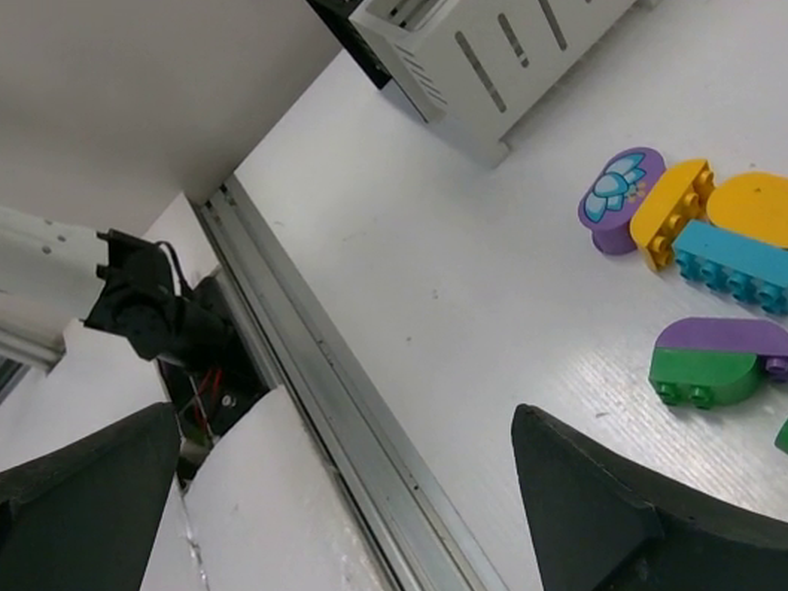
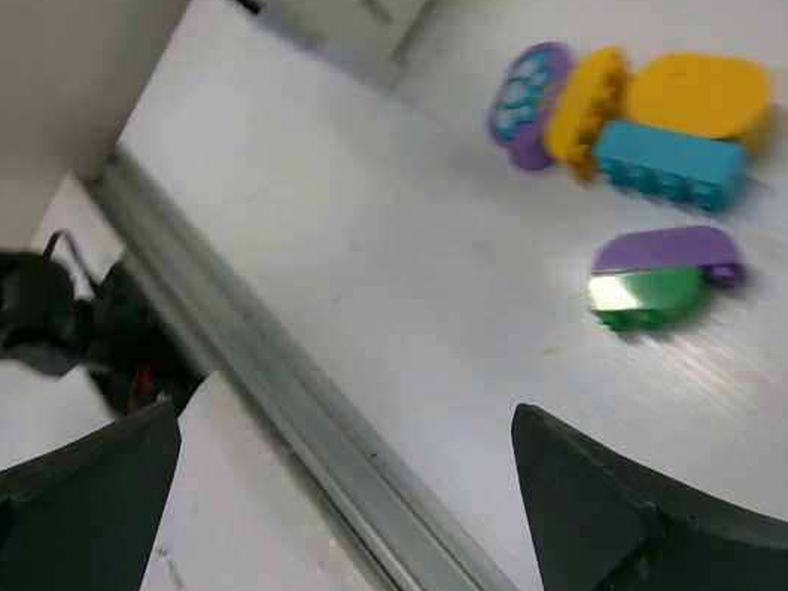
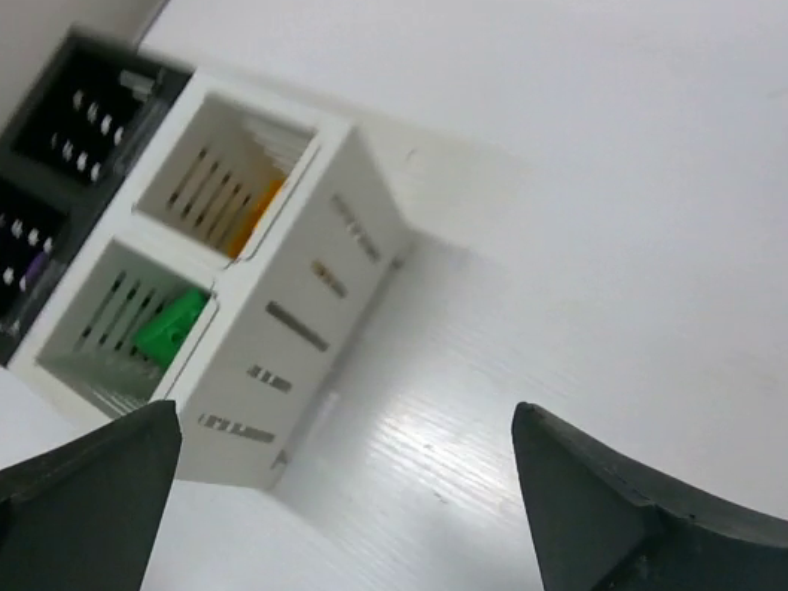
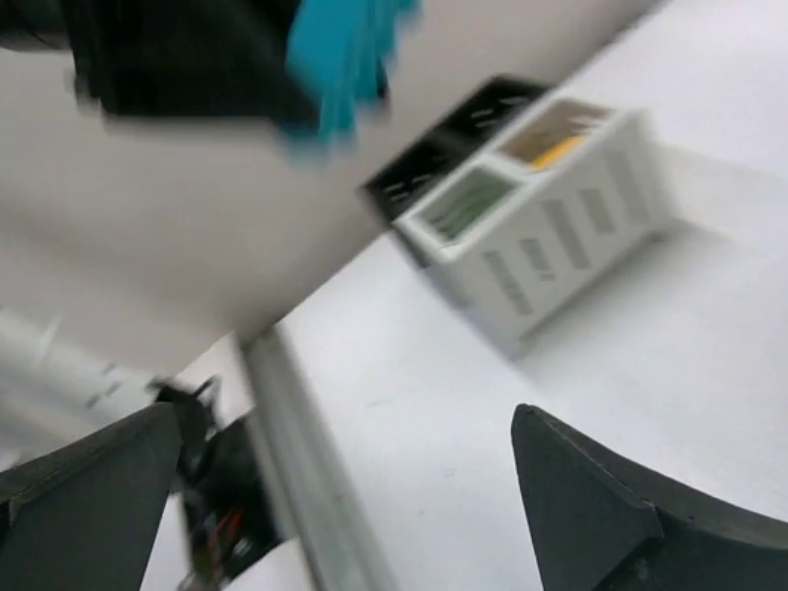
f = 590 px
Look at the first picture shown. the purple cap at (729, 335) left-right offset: Right: 18.9 centimetres
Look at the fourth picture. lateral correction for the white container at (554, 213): Right: 15.3 centimetres
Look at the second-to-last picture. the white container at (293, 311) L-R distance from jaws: Left: 3.2 centimetres
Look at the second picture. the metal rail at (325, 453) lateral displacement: Left: 2.3 centimetres
